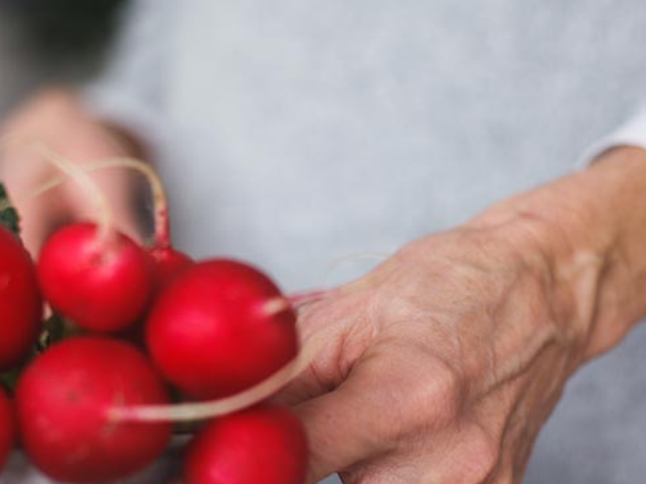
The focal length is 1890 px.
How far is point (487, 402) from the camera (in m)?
0.583
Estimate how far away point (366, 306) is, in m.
0.569
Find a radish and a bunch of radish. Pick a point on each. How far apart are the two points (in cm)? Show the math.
Radish: pixel (89, 411), depth ≈ 44.5 cm
Bunch of radish: pixel (68, 392), depth ≈ 44.6 cm
Difference in the image plane ≈ 0.7 cm
Depth difference = 44.6 − 44.5 = 0.1 cm
Distance = √(difference in the image plane² + depth difference²) = √(0.7² + 0.1²) = 0.7 cm
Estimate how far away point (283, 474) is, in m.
0.464
